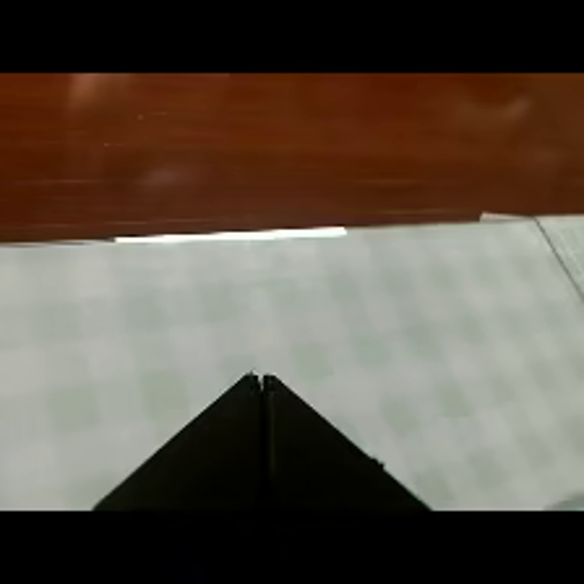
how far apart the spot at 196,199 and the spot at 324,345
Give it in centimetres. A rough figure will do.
Around 20 cm
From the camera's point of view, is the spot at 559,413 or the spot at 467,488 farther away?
The spot at 559,413
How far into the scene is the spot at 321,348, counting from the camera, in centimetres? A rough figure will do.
Around 62 cm
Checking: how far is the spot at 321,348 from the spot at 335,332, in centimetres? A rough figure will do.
Around 3 cm
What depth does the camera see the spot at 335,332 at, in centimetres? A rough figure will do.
Around 64 cm
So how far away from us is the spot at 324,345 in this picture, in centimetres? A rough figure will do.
Around 62 cm
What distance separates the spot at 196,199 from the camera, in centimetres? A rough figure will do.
Around 64 cm
